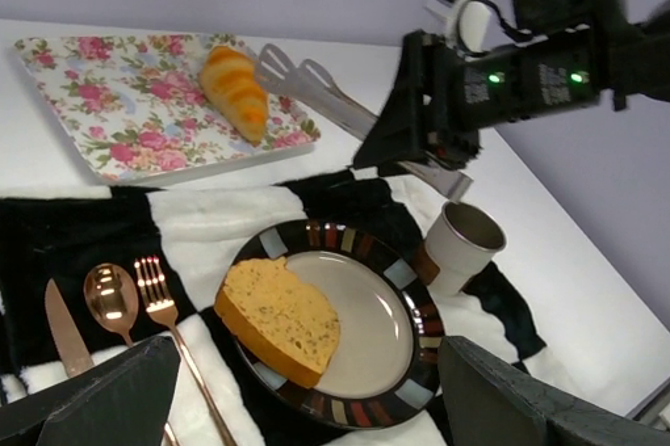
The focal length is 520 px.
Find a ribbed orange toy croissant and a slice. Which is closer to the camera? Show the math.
Ribbed orange toy croissant: pixel (226, 76), depth ≈ 59.3 cm
Slice: pixel (279, 315), depth ≈ 42.4 cm
Compare the depths: 42.4 < 59.3
Answer: slice
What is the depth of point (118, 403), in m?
0.108
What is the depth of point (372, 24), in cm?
86.2
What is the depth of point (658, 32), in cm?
32.0
